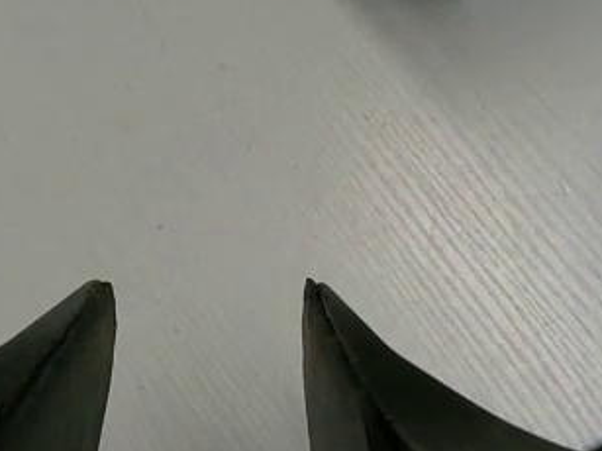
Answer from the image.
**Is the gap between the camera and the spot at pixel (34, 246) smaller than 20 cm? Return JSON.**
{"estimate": false}

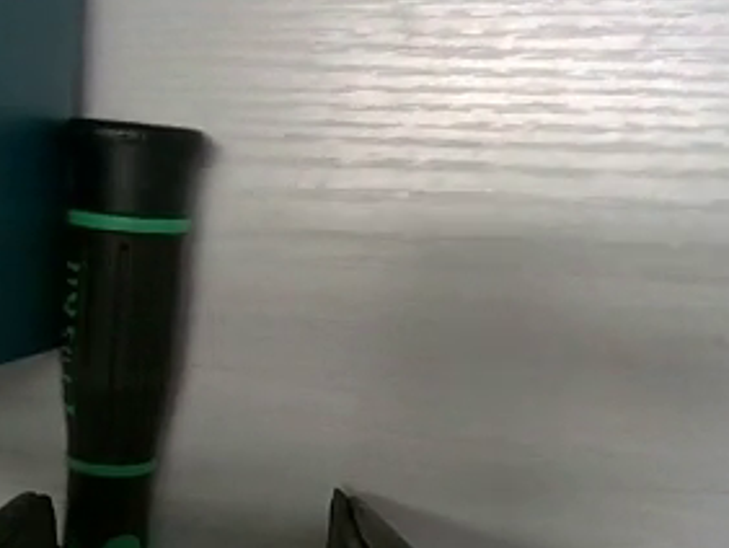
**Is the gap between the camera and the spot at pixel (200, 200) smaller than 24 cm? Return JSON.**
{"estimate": true}

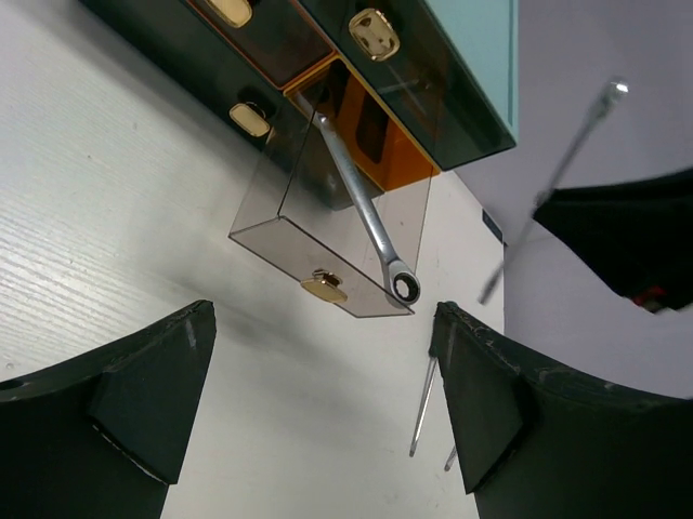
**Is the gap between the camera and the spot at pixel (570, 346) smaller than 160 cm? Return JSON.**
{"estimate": true}

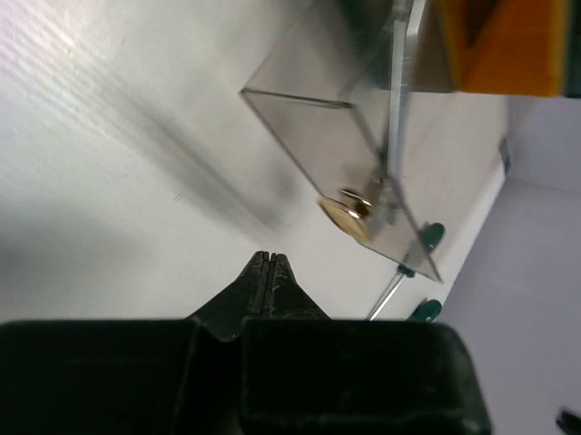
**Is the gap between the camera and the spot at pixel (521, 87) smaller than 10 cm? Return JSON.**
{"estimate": false}

